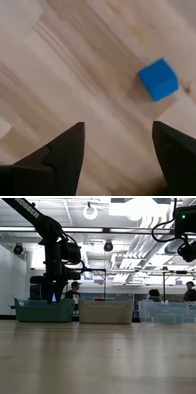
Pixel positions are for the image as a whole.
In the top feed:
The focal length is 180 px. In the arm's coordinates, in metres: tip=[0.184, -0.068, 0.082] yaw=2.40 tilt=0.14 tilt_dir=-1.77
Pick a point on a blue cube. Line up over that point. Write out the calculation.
Blue cube: at (158, 80)
Where the gripper would land: (119, 94)
Offset right in the image ≈ 0.039 m
Offset up in the image ≈ 0.020 m
Image right, in the arm's axes = (cos(yaw), sin(yaw)) = (cos(2.40), sin(2.40)) = (-0.737, 0.675)
Image up, in the arm's axes = (-sin(yaw), cos(yaw)) = (-0.675, -0.737)
Move = offset right × image right + offset up × image up = 0.039 × (-0.737, 0.675) + 0.020 × (-0.675, -0.737) = (-0.042, 0.012) m
New position = tip + move = (0.184, -0.068) + (-0.042, 0.012) = (0.142, -0.056) m
Length of the move = √((-0.042)² + 0.012²) = 0.044 m
Lined up already (within 0.02 m)? 0.044 ≥ 0.02, so no
